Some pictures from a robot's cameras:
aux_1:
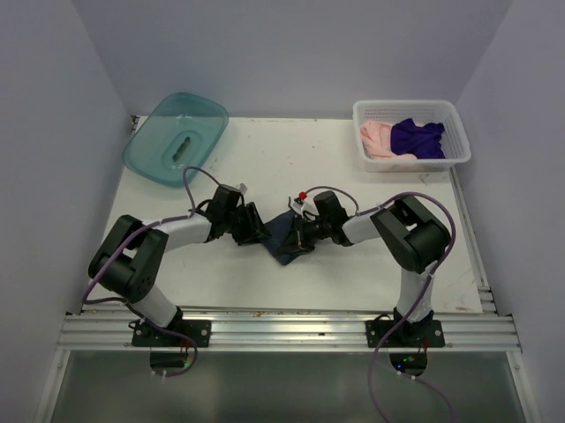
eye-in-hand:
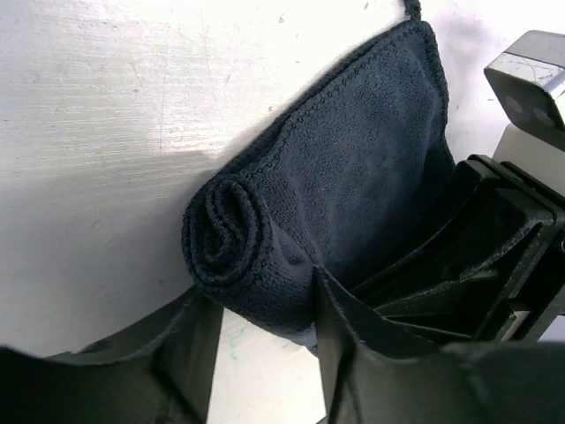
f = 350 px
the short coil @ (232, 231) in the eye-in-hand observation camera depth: 120 millimeters
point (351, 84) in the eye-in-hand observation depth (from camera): 146 millimeters
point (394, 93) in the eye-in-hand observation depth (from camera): 162 millimeters
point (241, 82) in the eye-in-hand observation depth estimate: 120 millimeters
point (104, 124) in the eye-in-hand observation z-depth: 98 millimeters
